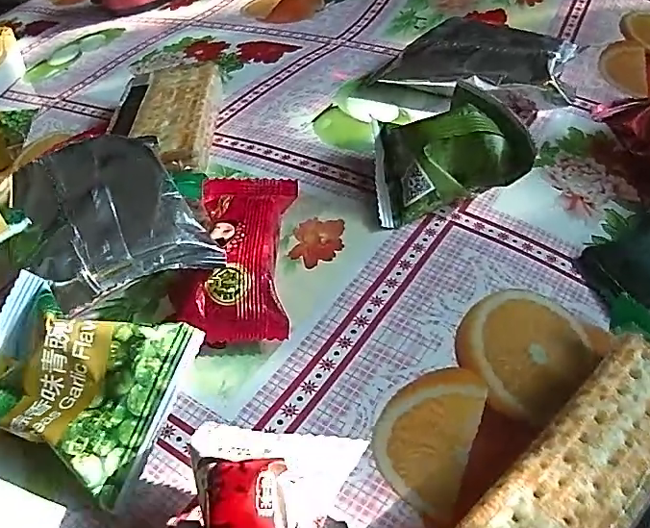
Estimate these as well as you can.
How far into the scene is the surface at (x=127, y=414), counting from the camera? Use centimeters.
13.7

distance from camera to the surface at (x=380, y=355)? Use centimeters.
16.8

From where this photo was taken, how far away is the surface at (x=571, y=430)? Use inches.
5.0

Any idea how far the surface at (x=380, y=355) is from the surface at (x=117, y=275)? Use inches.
3.1

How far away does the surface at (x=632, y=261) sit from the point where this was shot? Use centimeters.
18.1

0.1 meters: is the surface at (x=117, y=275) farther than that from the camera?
yes

